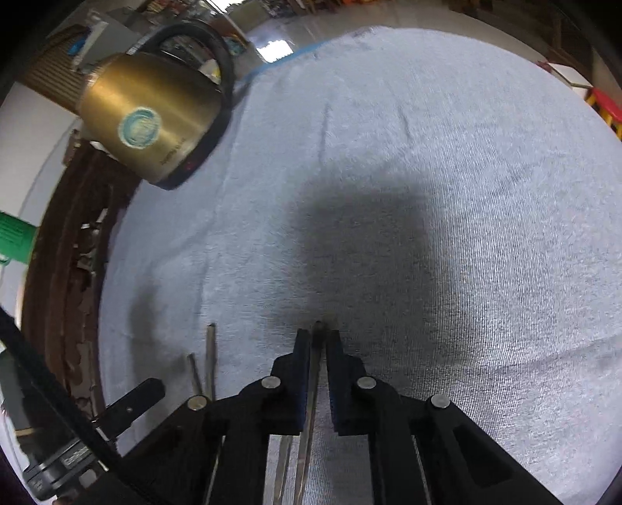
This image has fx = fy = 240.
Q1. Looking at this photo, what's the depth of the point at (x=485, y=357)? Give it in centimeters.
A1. 10.0 centimeters.

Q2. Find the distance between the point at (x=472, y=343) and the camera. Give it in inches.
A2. 4.1 inches.

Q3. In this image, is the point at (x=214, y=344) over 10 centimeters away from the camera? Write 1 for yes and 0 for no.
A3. 1

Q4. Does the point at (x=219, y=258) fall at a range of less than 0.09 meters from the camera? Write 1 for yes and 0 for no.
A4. 0

